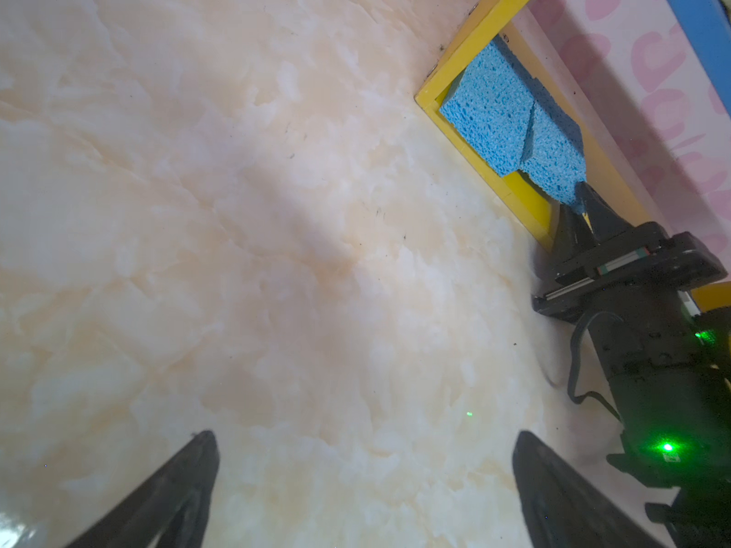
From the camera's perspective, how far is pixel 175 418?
0.404 feet

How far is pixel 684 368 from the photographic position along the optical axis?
0.188 metres

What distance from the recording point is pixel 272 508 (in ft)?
0.438

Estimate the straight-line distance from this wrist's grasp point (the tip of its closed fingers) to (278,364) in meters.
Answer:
0.068

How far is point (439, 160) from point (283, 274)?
157mm

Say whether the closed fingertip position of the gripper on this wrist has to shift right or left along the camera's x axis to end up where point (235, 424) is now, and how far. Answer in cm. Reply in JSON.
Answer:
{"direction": "left", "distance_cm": 5.5}

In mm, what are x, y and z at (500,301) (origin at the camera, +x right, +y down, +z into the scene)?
(107, 20, 244)

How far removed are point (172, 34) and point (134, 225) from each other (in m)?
0.099

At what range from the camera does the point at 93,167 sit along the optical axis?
12.8 cm

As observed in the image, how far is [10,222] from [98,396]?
0.068 metres

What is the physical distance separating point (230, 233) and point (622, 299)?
0.259 m

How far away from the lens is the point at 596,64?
1.451 ft

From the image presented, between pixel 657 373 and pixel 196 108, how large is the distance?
30.5 cm

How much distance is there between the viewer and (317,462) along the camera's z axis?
0.484 ft

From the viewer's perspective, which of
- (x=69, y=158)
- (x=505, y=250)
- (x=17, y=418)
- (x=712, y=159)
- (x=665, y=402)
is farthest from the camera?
(x=712, y=159)

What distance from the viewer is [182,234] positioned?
0.139 metres

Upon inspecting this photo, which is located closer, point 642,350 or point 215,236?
point 215,236

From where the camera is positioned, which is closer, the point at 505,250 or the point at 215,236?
the point at 215,236

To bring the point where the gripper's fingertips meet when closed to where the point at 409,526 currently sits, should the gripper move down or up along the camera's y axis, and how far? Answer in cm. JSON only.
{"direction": "down", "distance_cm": 7.6}

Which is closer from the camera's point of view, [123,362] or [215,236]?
[123,362]

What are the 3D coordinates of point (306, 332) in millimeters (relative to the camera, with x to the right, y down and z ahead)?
(-31, 29, 159)

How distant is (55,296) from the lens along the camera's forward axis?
0.371 ft

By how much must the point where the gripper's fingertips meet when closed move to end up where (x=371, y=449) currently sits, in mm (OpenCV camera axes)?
(5, 37, 69)

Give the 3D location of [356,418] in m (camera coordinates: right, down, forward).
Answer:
(-0.005, 0.072, 0.162)

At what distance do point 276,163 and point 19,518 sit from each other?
16.2 centimetres

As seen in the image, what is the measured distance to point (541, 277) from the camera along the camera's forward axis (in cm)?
28.1

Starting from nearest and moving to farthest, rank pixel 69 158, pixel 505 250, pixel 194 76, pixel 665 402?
pixel 69 158, pixel 194 76, pixel 665 402, pixel 505 250
